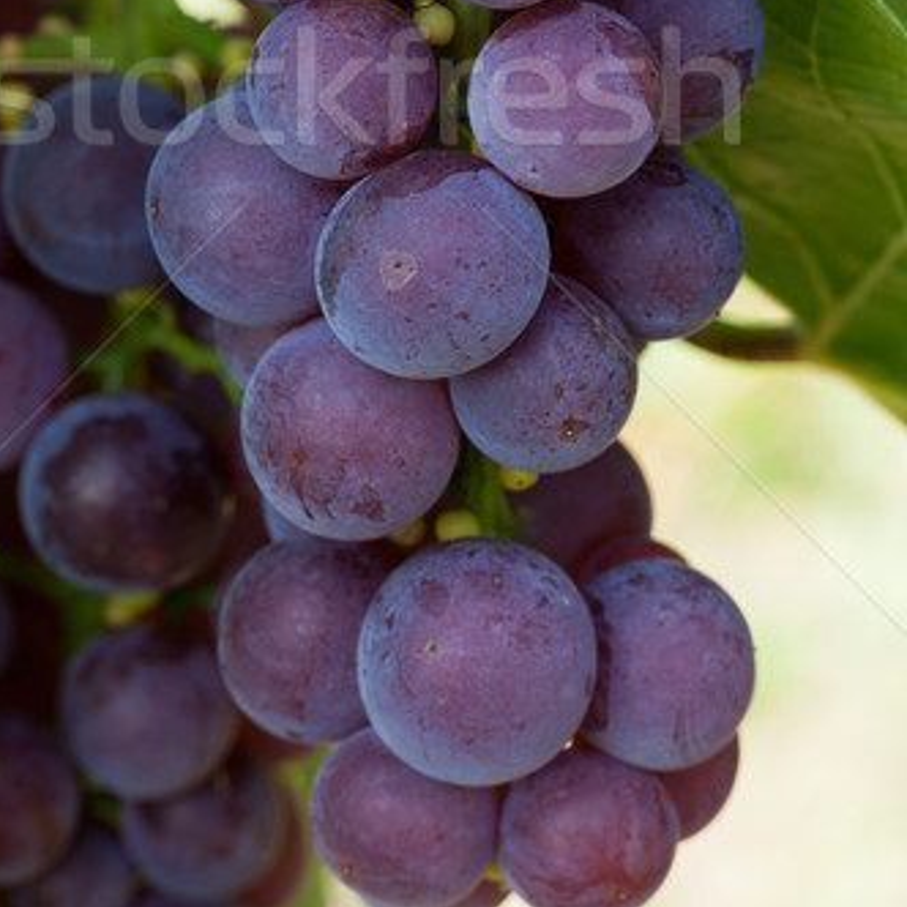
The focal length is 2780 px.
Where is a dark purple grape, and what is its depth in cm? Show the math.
Location: (476, 662)
Endpoints: (452, 782), (501, 542)
Size in the image = √((501 - 452)² + (782 - 542)²) = 245 px
Physical size ≈ 1.9 cm
Depth = focal length · physical size / size in the image = 2780 · 1.9 / 245 = 21.6 cm
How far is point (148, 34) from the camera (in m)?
0.277
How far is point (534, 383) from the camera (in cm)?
20.7
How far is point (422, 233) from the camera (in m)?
0.201
